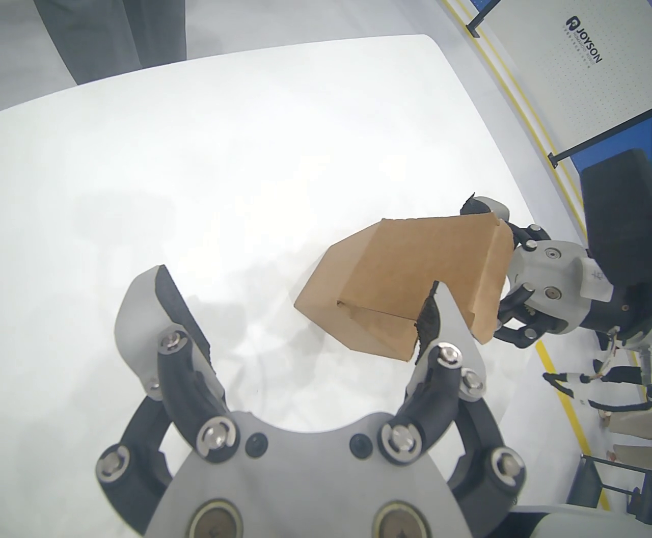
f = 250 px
the point at (246, 84) camera range = 25.4 cm
the point at (239, 180) depth from viewpoint = 23.2 cm
the point at (483, 290) distance from lens = 12.3 cm
estimated depth of the point at (53, 215) = 16.5 cm
the point at (384, 38) distance from viewpoint = 37.9 cm
